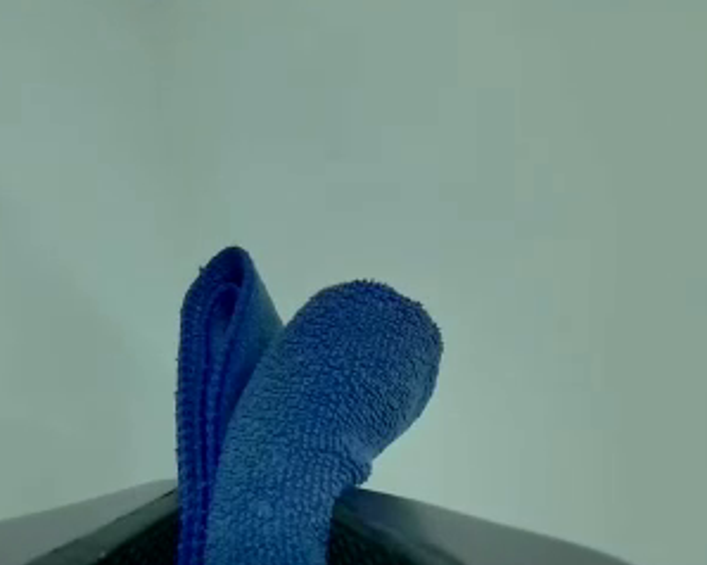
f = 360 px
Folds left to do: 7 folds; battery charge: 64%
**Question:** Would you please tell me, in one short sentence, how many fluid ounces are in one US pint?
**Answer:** There are 16 US fluid ounces in one US pint.

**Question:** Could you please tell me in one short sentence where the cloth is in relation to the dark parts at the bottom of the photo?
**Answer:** The cloth sticks up between the dark parts at the bottom.

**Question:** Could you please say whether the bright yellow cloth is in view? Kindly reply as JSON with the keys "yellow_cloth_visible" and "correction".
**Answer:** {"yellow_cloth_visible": false, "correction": "The cloth in view is blue, not yellow."}

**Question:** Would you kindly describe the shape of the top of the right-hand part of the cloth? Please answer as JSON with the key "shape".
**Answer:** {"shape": "rounded"}

**Question:** Let me know the depth of point x=304, y=231. (in centimeters) Answer in JSON.
**Answer:** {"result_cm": 69.2}

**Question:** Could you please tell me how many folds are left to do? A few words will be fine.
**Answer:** 7 folds

